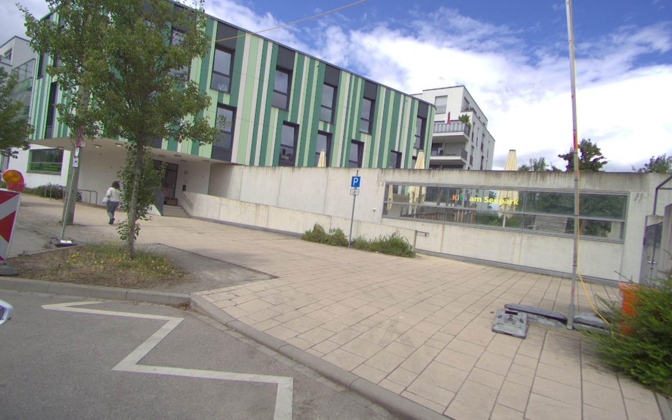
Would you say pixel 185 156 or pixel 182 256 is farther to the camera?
pixel 185 156

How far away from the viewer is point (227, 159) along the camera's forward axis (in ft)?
68.2

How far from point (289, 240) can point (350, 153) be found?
42.2 ft

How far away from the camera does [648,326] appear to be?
3601 millimetres

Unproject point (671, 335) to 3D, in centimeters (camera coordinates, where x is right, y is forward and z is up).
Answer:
(339, 350, -113)

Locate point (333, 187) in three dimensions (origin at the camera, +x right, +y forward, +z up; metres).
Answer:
(-0.21, 16.76, 1.48)

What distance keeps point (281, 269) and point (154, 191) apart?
2.94 meters

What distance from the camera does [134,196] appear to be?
661 centimetres

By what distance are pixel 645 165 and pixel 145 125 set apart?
38619 mm

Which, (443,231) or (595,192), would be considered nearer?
(595,192)

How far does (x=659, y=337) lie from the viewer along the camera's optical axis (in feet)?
11.7

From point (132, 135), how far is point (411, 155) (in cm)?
2419

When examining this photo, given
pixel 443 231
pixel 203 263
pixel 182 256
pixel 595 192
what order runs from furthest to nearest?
pixel 443 231 → pixel 595 192 → pixel 182 256 → pixel 203 263

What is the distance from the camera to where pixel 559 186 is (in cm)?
1148

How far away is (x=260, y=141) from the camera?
2170 cm

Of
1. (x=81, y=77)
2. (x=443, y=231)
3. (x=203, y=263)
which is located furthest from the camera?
(x=443, y=231)

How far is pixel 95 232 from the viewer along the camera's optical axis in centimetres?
1045

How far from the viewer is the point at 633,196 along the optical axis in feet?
34.1

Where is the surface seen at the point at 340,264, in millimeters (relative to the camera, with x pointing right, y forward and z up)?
(70, 9104, -1141)

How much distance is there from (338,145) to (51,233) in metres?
18.0

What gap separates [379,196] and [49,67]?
11.8 meters

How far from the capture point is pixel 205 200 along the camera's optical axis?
19.8 m

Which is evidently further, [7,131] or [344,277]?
[7,131]
